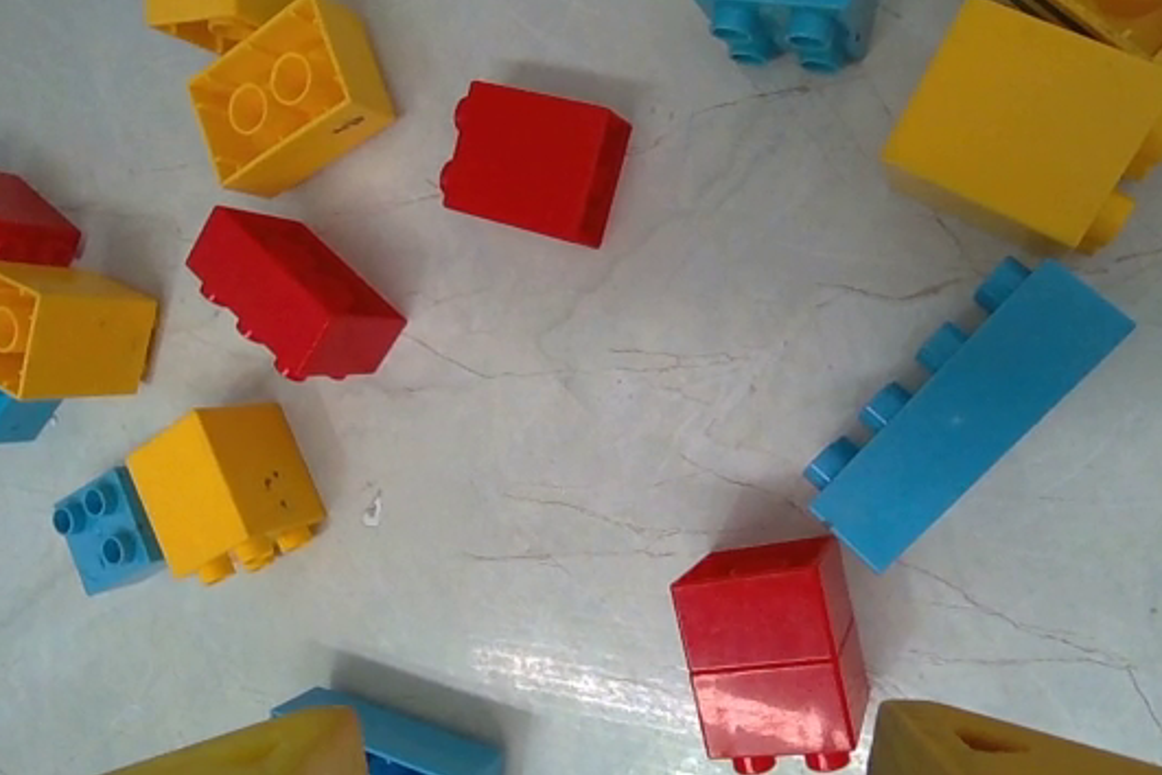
Prompt: If the camera moved only as far as the light blue brick at pixel x=1051, y=327 is away, would it still fall short of the yellow-orange lego at pixel x=44, y=331?
Response: yes

Prompt: If the image were rotated 180 degrees in its own plane, which side of the small red plastic lego brick at pixel x=535, y=167 would the light blue brick at pixel x=1051, y=327 be on, right or left?
Response: left

Prompt: If a cover slid in from the right edge of the image, would the light blue brick at pixel x=1051, y=327 be hidden before or after the yellow-orange lego at pixel x=44, y=331?
Response: before

Prompt: Which of the small red plastic lego brick at pixel x=535, y=167 or the light blue brick at pixel x=1051, y=327 would a wiper moving downward from the image's top border reach sooner?
Response: the small red plastic lego brick

Prompt: Trimming a strip off just one side edge, which side, left or right, would you crop to cut out the yellow-orange lego at pixel x=44, y=331 but keep the small red plastic lego brick at pixel x=535, y=167?
Response: left

